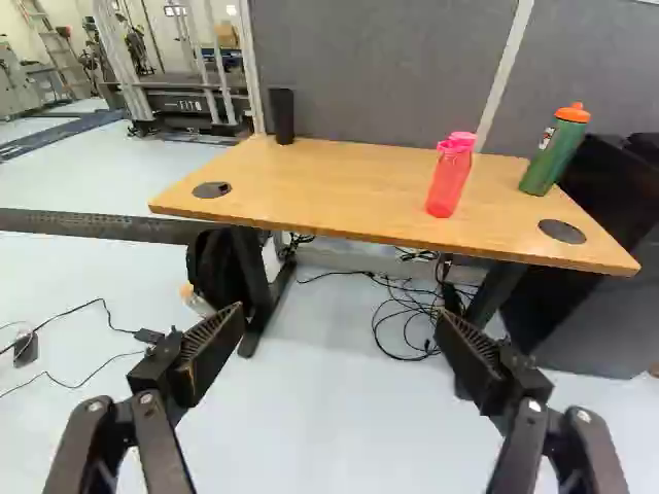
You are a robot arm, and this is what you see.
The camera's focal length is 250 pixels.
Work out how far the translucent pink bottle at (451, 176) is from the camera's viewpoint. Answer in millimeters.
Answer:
495 millimeters
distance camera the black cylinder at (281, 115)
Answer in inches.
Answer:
32.5 inches
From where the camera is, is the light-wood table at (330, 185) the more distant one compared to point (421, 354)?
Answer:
no
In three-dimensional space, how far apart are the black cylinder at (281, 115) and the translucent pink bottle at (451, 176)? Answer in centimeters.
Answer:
62.3 centimeters
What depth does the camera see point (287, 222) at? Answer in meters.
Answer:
0.517 meters
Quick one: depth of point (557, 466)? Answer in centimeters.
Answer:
9.9 centimeters
